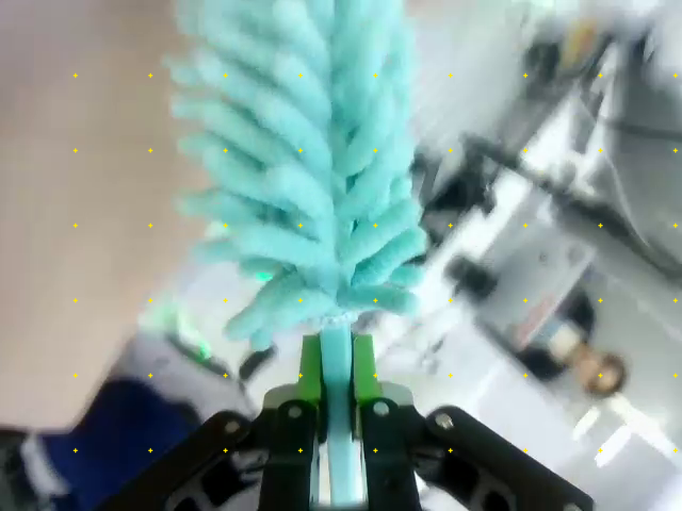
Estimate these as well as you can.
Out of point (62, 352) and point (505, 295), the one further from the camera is point (505, 295).
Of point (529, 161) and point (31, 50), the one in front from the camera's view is point (31, 50).
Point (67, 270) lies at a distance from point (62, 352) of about 3.5 inches.
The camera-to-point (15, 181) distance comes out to 7.4 inches.
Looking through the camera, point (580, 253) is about 36.6 inches away.
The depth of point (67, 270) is 10.0 inches.
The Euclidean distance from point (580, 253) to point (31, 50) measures 46.1 inches.
